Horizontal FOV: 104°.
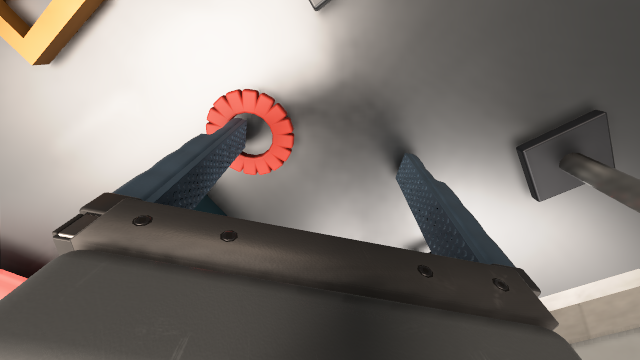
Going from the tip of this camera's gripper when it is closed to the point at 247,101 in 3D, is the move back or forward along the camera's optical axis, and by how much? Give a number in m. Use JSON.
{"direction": "back", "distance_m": 0.021}

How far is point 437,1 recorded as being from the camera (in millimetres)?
159

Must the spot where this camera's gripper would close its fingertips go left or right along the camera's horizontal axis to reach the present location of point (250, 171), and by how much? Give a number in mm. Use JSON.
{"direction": "left", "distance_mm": 63}

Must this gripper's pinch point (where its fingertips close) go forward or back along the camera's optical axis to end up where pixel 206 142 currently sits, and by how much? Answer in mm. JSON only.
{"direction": "back", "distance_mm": 62}

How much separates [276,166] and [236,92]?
6.4 cm

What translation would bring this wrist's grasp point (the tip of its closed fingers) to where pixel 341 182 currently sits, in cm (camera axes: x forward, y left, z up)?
(1.7, -1.5, -2.7)

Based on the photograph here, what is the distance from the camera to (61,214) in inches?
10.15

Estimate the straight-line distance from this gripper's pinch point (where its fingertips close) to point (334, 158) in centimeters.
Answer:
1.2

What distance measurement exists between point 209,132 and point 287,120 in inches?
2.51

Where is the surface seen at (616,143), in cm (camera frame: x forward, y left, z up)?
(19.5, -23.0, 2.8)

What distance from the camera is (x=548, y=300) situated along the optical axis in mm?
324

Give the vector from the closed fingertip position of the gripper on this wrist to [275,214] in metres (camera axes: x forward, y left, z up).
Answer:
(0.037, 0.047, -0.058)

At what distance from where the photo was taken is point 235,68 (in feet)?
0.601

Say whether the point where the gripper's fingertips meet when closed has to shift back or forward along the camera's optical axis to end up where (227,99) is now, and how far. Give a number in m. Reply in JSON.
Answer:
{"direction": "back", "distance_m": 0.020}

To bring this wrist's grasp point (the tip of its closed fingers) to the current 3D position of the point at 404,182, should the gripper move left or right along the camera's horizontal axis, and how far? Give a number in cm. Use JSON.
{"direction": "right", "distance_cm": 6.2}

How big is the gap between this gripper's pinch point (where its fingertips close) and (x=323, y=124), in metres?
0.021

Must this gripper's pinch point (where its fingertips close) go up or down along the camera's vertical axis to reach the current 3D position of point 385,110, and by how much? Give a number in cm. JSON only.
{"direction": "up", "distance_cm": 2.8}

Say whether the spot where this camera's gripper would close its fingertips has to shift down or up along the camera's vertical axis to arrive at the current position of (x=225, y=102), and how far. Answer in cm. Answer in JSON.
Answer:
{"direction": "up", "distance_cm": 3.3}

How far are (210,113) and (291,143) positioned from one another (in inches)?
2.57

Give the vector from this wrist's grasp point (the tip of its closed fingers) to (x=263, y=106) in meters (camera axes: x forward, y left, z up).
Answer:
(-0.019, 0.046, 0.030)
